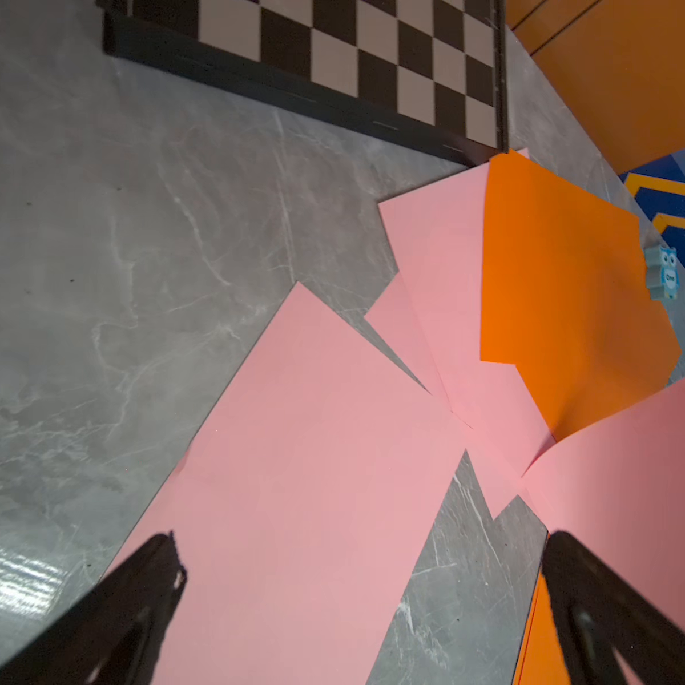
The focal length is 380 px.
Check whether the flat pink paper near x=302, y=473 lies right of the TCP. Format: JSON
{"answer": false}

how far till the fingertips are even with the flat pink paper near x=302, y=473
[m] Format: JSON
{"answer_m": 0.146}

